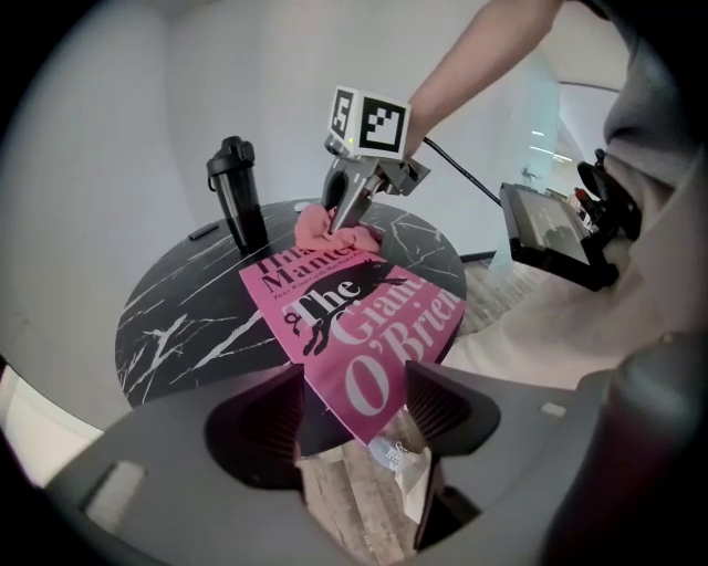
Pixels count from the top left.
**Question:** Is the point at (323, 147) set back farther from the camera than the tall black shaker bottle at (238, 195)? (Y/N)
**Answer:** Y.

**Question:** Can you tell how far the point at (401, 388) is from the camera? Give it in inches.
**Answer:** 4.0

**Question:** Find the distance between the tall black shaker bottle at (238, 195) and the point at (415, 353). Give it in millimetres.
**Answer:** 359

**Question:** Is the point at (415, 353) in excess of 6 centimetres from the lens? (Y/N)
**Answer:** Y.

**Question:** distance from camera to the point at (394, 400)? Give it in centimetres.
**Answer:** 9.7

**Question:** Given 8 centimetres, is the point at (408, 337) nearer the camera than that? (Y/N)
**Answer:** N.

